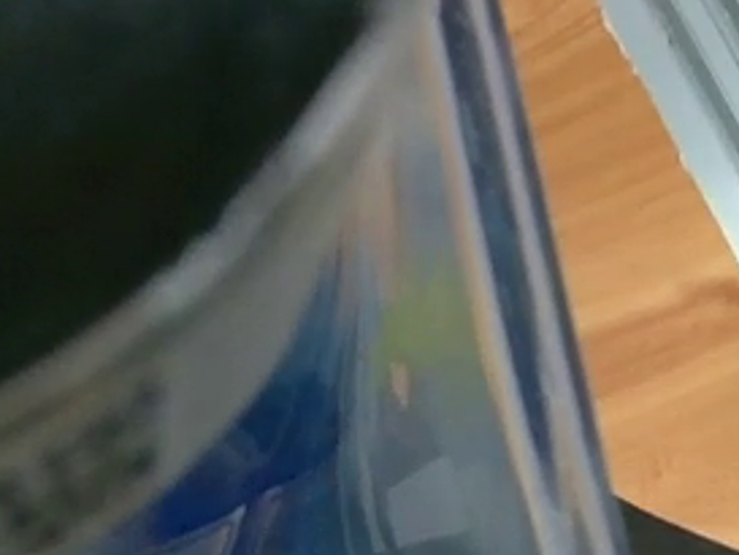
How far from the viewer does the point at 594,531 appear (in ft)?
0.294

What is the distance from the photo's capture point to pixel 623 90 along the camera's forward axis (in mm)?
392

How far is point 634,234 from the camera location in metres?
0.388

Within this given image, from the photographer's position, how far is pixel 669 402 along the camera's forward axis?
0.384 m

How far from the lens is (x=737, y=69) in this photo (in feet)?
1.411

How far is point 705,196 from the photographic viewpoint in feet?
1.293

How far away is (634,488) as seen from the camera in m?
0.379

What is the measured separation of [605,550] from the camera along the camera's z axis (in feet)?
0.275
